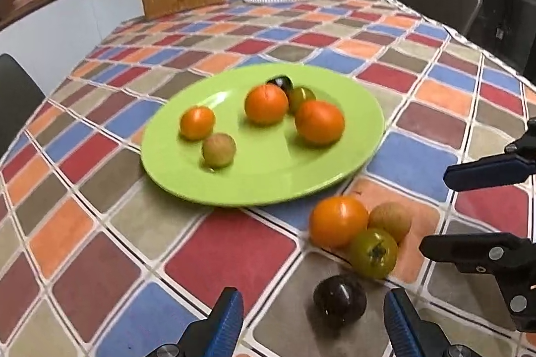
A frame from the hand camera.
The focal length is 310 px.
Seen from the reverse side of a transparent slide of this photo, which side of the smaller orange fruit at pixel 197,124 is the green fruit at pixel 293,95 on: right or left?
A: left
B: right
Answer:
A
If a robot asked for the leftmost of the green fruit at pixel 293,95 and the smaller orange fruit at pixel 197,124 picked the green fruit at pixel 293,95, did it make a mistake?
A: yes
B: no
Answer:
A
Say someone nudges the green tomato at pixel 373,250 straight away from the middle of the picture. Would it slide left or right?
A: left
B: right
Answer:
B
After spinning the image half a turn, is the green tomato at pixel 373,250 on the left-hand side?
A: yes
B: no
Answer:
A
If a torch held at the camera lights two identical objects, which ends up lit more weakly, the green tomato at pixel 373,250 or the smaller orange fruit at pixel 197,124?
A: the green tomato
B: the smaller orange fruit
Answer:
B
